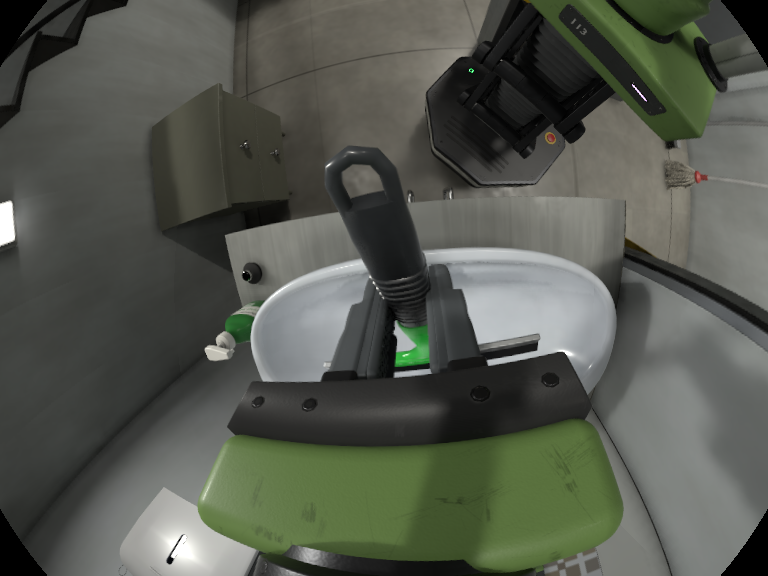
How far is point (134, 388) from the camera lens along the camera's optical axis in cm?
55.8

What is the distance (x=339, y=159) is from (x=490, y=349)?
226 mm

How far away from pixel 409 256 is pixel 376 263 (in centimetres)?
1.2

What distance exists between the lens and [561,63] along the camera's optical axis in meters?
0.28

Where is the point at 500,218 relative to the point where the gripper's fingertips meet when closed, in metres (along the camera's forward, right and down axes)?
(0.218, 0.162, -0.107)

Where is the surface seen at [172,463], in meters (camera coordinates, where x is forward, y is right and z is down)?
(0.402, -0.514, 0.427)

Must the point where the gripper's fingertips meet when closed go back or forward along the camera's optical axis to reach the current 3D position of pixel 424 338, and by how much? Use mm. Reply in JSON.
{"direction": "forward", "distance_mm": 28}

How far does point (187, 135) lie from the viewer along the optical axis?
1.959 feet

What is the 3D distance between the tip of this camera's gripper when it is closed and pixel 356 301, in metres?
0.26

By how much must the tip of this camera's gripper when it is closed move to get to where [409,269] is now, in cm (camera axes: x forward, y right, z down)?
(-5.4, -0.6, -0.8)

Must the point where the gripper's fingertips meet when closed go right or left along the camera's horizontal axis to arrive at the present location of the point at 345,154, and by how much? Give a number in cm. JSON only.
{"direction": "left", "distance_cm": 2.5}

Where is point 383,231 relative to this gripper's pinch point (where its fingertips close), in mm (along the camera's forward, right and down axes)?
(-73, -16, -19)

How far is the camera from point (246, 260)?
0.45 meters

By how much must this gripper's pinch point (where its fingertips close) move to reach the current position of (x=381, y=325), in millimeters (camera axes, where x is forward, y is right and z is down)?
(-45, -17, 14)

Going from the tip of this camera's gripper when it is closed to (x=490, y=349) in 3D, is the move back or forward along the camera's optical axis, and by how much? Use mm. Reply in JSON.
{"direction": "forward", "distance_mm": 82}

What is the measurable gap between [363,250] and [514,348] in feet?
0.71

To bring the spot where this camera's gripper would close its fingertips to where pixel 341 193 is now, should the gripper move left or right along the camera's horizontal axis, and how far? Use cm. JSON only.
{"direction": "left", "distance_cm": 2.7}

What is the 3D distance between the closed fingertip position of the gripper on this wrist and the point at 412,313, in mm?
21

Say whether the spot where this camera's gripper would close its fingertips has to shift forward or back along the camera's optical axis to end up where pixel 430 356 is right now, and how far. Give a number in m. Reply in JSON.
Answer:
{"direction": "back", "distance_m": 0.066}

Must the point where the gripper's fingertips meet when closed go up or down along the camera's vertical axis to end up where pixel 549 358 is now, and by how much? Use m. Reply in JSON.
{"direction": "down", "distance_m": 0.017}
